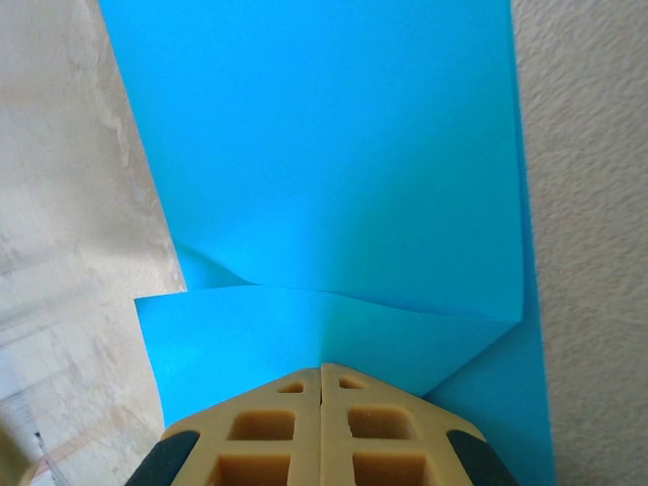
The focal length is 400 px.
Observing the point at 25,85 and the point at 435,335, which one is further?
the point at 25,85

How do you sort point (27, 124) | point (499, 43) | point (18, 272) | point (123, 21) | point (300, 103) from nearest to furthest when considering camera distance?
point (499, 43), point (300, 103), point (123, 21), point (27, 124), point (18, 272)

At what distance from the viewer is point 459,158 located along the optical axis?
5.8 centimetres

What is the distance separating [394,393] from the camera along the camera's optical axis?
76mm

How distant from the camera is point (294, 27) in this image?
70 mm

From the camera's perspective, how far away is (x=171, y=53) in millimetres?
95

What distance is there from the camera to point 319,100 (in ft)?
0.23

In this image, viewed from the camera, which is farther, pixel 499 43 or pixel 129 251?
pixel 129 251

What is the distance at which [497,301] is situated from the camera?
2.38 inches

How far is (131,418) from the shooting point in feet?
0.71

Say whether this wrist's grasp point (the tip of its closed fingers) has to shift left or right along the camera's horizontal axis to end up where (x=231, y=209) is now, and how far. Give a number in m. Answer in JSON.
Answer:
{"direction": "left", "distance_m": 0.023}

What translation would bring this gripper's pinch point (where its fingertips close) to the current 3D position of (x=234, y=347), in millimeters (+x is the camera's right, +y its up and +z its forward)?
(-26, 2, 23)

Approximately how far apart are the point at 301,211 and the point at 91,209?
0.385ft

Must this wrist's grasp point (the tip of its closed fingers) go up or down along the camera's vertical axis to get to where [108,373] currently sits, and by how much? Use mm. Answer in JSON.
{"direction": "down", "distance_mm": 39}

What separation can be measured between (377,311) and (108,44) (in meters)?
0.10

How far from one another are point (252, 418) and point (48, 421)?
51.9cm

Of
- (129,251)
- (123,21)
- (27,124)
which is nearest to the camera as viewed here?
(123,21)

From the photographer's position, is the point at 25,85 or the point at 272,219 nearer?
the point at 272,219

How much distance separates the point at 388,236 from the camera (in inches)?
2.78

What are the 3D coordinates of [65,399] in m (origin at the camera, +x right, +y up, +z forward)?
(-0.216, -0.134, 0.333)

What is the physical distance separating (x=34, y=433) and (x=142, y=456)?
49.0 cm

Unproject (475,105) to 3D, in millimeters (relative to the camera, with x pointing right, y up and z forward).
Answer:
(21, 18, 54)

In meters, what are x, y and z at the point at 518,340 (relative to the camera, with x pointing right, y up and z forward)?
(0.030, -0.015, 0.060)

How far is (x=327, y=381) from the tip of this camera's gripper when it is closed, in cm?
1.3

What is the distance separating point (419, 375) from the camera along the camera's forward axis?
2.93 inches

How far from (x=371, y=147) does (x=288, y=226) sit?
28 mm

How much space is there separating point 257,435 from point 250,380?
0.145ft
